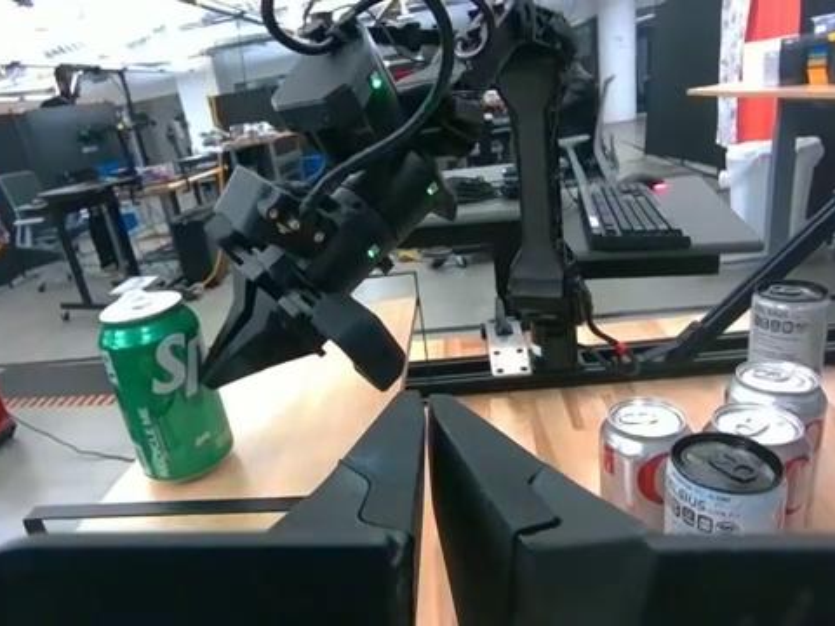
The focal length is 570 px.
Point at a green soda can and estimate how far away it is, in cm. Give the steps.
Location: (166, 386)
Edges: (137, 295), (191, 477)
Apparent size = √((191 - 137)² + (477 - 295)²) = 190 px
Actual size ≈ 12.9 cm
Depth = focal length × actual size / apparent size = 570 × 12.9 / 190 = 38.7 cm
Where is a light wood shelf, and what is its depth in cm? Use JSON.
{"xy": [317, 409], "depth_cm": 45.6}
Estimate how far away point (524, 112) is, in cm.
59.6
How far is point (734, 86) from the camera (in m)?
2.798
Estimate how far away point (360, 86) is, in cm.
31.3
